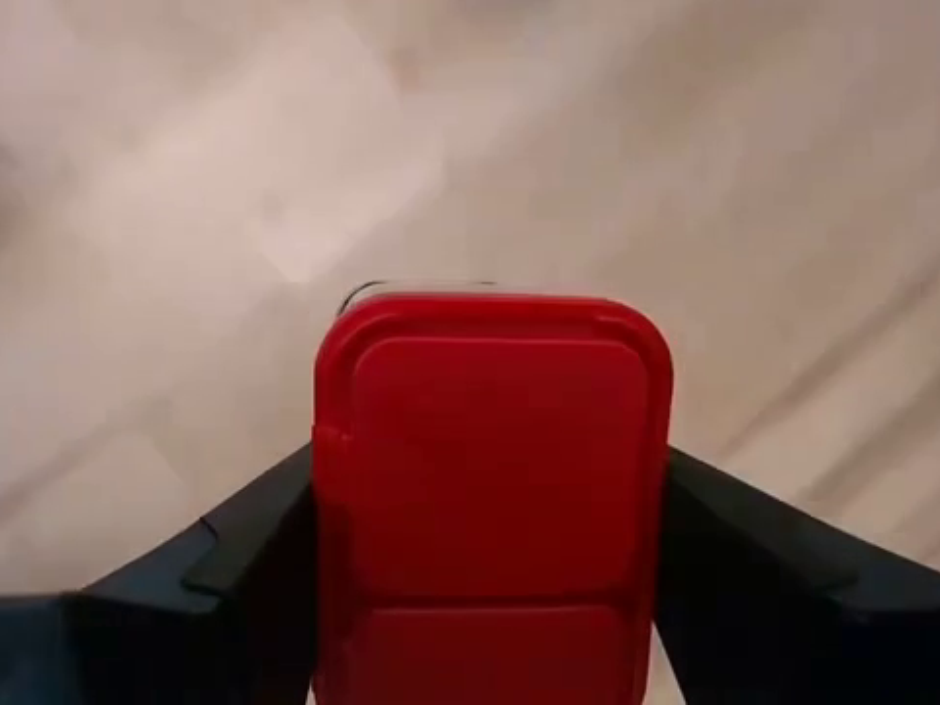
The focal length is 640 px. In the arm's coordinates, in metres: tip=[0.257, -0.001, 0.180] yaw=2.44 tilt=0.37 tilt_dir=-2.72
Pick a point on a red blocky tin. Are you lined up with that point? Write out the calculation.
Red blocky tin: at (492, 427)
Spot straight below the gripper: (467, 469)
Gap right in the picture ≈ -0.003 m
Gap up in the picture ≈ 0.009 m
Picture right, in the arm's axes = (cos(yaw), sin(yaw)) = (cos(2.44), sin(2.44)) = (-0.764, 0.645)
Picture up, in the arm's axes = (-sin(yaw), cos(yaw)) = (-0.645, -0.764)
Move = gap right · picture right + gap up · picture up = -0.003 · (-0.764, 0.645) + 0.009 · (-0.645, -0.764) = (-0.004, -0.009) m
Goal = tip + move = (0.257, -0.001) + (-0.004, -0.009) = (0.253, -0.010) m
Length of the move = √((-0.004)² + (-0.009)²) = 0.010 m
Lined up (within 0.02 m)? 0.010 < 0.02, so yes
